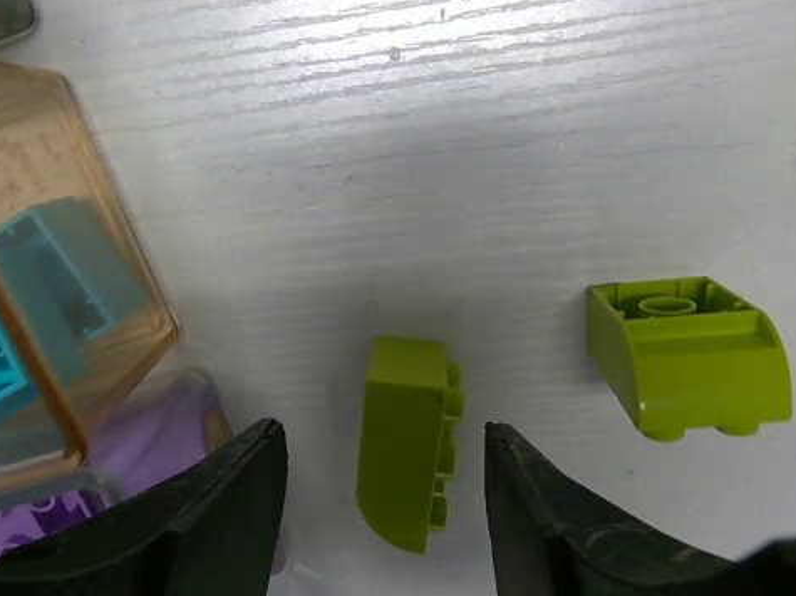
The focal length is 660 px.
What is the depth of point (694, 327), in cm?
14.2
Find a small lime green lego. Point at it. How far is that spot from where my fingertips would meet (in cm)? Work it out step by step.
Where the fingertips would meet: pixel (382, 437), depth ≈ 14.9 cm
Small lime green lego: pixel (689, 355), depth ≈ 13.6 cm
Ahead = object depth - fingertip depth = 13.6 - 14.9 = -1.3 cm
Right of the fingertips ≈ 6.4 cm
Down from the fingertips ≈ -1.8 cm
Distance = sqrt(ahead^2 + right^2 + down^2) = sqrt((-1.3)^2 + 6.4^2 + (-1.8)^2) = 6.8 cm
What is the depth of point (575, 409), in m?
0.186
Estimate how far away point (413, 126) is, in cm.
16.0
